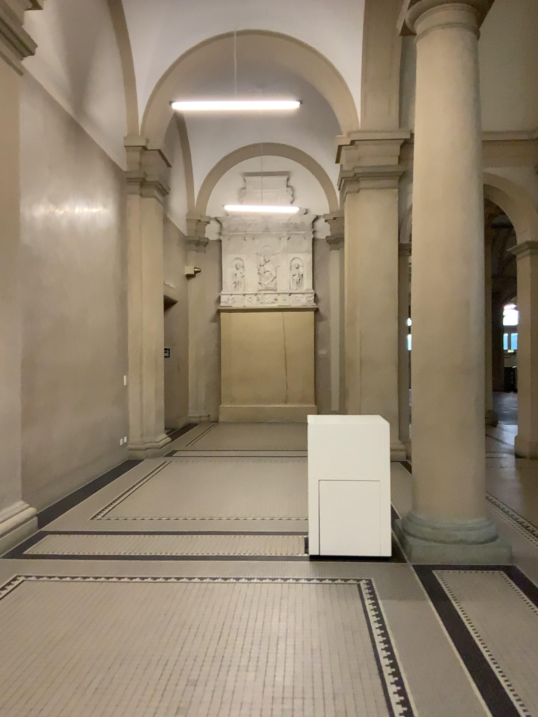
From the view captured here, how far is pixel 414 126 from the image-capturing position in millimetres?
4641

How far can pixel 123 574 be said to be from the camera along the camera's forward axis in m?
4.02

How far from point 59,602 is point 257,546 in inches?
59.1

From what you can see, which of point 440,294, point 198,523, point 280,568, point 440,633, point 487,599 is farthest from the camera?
point 198,523

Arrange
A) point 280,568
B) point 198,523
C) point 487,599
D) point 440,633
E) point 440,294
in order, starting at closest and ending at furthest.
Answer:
point 440,633 → point 487,599 → point 280,568 → point 440,294 → point 198,523

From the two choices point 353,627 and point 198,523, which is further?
point 198,523

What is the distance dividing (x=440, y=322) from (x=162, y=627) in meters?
2.78

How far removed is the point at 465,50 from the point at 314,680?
428cm

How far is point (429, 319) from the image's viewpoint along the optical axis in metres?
4.45

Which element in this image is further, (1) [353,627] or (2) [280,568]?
(2) [280,568]

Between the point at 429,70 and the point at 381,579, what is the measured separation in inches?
147

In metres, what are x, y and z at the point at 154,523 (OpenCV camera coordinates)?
(-0.97, 1.40, 4.97)

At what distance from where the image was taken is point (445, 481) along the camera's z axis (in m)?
4.41

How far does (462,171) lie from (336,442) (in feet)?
7.21

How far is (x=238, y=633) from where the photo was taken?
319 centimetres

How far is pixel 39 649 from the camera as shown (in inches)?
120

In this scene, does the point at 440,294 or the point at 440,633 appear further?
the point at 440,294

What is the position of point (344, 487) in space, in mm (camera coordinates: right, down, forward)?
(544, 956, 4352)

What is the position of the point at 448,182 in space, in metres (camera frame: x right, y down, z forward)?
(1.31, -1.29, 4.39)

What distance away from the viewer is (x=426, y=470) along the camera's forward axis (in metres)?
4.48

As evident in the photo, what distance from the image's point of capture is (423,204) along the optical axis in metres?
4.50

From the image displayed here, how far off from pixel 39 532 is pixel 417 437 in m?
3.11

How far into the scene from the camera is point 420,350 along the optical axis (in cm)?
448
